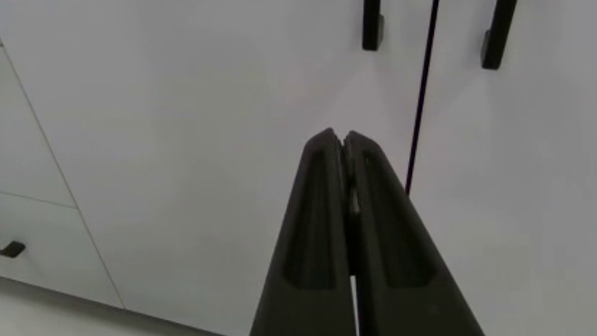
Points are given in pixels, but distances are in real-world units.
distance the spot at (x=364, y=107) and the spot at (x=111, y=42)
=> 0.219 meters.
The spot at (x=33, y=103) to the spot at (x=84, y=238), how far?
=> 0.212 meters.
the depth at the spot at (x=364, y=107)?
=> 0.350 meters.
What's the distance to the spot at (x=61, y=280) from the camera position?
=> 0.722 meters.
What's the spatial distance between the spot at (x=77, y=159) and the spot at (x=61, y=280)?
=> 0.297 meters.
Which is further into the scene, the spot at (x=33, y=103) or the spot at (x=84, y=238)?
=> The spot at (x=84, y=238).
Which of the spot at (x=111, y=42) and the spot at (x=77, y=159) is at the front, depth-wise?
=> The spot at (x=111, y=42).
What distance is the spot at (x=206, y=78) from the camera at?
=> 0.385 meters.
